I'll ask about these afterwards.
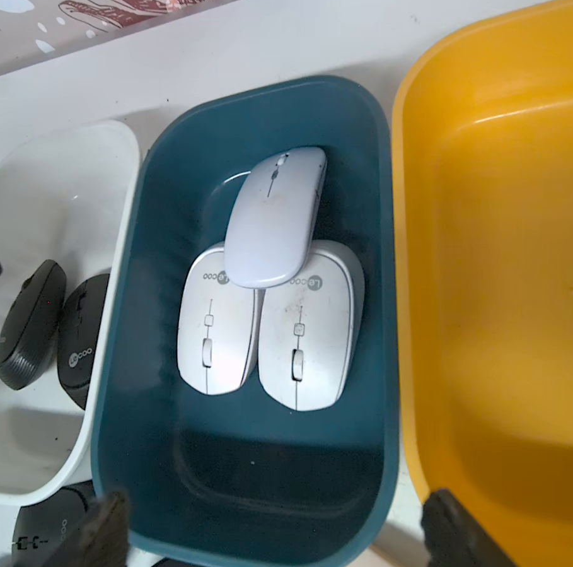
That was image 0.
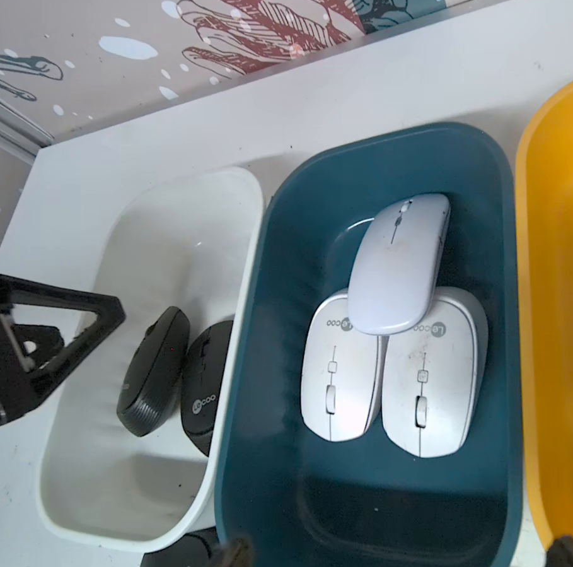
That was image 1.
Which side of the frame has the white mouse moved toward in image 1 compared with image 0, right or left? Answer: Right.
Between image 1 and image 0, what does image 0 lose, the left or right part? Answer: Left.
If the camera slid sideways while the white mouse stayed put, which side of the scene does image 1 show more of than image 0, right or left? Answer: Left.
